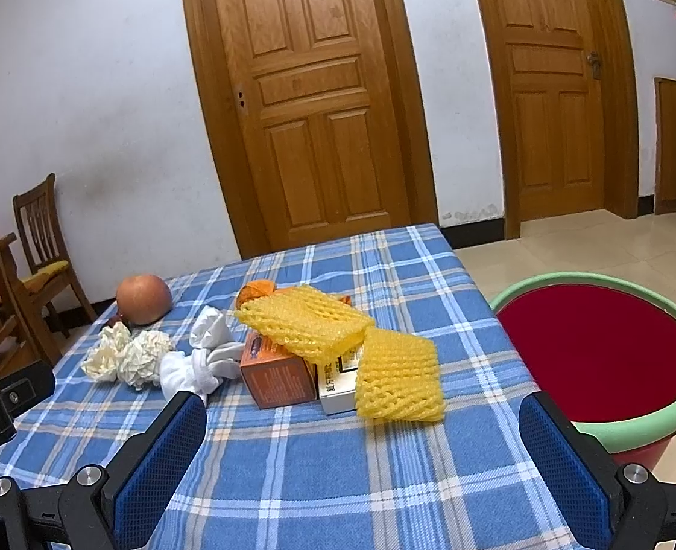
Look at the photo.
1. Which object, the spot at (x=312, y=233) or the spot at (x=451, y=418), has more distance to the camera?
the spot at (x=312, y=233)
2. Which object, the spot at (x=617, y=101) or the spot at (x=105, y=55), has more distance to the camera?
the spot at (x=617, y=101)
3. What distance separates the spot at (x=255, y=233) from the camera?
1.86 metres
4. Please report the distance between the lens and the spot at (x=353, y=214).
1.94 metres
